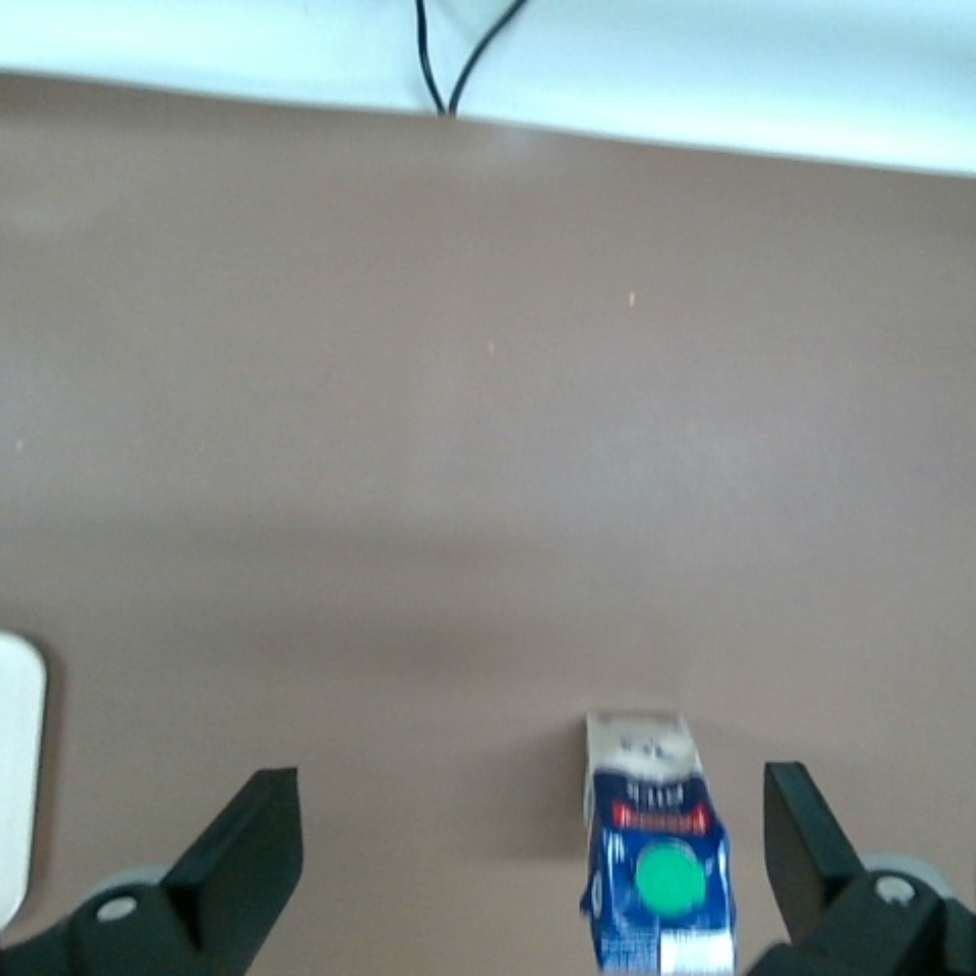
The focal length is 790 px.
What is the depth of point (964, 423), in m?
0.622
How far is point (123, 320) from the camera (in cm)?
59.0
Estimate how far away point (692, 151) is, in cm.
61.2
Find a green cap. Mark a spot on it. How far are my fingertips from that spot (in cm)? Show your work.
Where the fingertips would meet: pixel (532, 777), depth ≈ 16.4 cm
Green cap: pixel (667, 875), depth ≈ 40.4 cm
Forward = object depth - fingertip depth = 40.4 - 16.4 = 24.0 cm
Right of the fingertips ≈ 5.4 cm
Down from the fingertips ≈ 13.8 cm
Total distance = √(forward² + right² + down²) = √(24.0² + 5.4² + 13.8²) = 28.2 cm
